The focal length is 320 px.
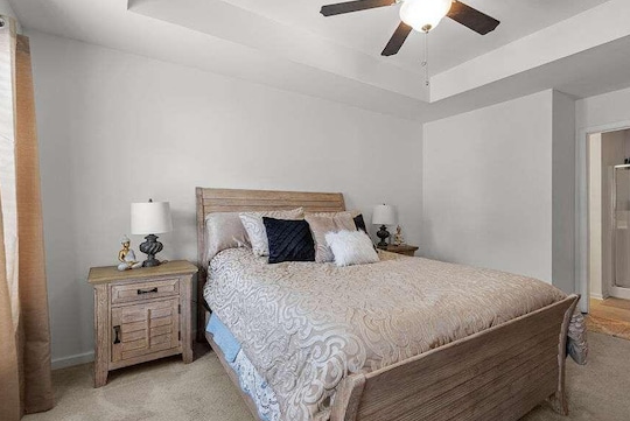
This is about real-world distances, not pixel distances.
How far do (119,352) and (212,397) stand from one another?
76 cm

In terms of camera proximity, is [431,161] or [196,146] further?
[431,161]

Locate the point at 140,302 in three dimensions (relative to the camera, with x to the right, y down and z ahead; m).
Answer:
(-1.23, 0.66, 2.35)

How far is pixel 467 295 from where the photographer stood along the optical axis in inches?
60.9

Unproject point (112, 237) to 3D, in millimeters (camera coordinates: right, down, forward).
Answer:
(-1655, 227, 2759)

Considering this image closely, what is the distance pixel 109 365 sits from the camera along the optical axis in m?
2.25

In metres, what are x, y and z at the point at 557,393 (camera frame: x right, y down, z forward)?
(1.41, 1.07, 1.76)

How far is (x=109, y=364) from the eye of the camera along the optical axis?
2253 mm

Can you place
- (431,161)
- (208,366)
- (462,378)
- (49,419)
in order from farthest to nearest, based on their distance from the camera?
1. (431,161)
2. (208,366)
3. (49,419)
4. (462,378)

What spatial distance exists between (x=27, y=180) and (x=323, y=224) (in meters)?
1.98

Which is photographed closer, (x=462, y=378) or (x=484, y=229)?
(x=462, y=378)

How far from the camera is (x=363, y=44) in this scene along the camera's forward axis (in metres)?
3.13

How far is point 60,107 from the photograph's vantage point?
8.58 ft

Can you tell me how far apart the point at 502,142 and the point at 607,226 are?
2.24 metres

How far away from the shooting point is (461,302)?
4.81 feet

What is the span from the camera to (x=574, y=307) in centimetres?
175

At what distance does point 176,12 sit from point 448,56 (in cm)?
253

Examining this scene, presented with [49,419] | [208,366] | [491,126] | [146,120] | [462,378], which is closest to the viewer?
[462,378]

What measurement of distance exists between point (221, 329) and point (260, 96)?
7.63ft

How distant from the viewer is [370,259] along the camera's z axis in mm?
2596

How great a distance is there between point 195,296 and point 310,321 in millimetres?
2038

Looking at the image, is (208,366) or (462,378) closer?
(462,378)

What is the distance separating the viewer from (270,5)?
8.49 feet
